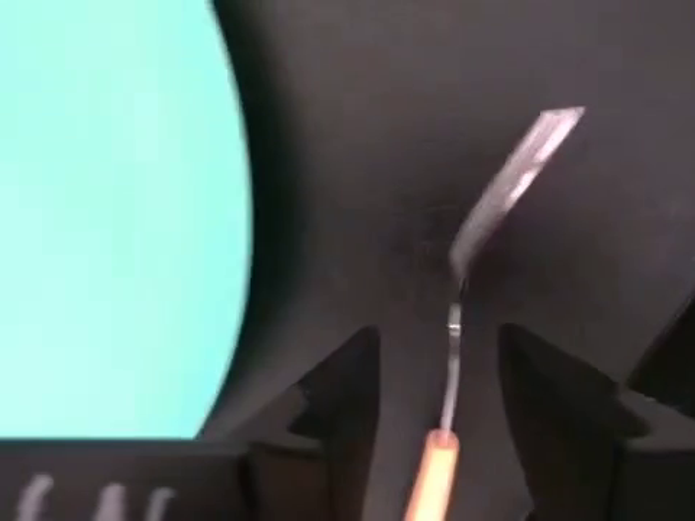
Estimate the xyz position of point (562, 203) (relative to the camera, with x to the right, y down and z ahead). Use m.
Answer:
(0.061, -0.016, 0.127)

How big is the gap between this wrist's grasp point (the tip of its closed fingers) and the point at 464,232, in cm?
4.0

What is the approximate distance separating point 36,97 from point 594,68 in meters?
0.16

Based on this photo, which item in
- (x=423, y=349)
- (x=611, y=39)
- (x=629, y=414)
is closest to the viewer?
(x=629, y=414)

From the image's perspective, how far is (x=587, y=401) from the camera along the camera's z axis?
0.213 feet

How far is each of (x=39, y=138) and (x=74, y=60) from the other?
0.085ft

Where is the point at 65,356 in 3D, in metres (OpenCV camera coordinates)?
(-0.090, 0.031, 0.159)

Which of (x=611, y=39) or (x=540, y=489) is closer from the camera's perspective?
(x=540, y=489)

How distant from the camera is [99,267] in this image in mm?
149

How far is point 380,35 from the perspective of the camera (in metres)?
0.13

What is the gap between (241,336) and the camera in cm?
15.4

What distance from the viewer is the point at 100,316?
152 mm

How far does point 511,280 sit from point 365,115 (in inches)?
2.50

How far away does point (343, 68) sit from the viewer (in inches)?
5.11

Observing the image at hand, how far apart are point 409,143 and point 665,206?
0.240 feet

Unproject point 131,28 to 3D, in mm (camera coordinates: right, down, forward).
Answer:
(-56, -61, 128)

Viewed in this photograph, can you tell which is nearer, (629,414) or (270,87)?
(629,414)

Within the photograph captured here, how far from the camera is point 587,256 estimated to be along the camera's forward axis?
129 millimetres

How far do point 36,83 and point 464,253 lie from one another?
0.13m

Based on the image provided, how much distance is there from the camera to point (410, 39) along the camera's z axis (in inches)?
4.91

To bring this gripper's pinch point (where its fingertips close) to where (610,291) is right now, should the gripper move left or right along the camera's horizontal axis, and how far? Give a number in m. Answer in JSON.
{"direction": "right", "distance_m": 0.056}

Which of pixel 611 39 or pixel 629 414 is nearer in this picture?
pixel 629 414

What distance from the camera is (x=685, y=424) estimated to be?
0.188 ft

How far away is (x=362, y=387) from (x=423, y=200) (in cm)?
7.0

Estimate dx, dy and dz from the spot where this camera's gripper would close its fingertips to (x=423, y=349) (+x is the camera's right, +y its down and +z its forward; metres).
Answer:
(0.003, 0.009, 0.037)

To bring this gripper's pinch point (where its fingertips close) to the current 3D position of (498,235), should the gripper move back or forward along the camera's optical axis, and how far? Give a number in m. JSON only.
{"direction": "forward", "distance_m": 0.024}

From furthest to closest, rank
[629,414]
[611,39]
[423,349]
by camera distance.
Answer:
[423,349]
[611,39]
[629,414]
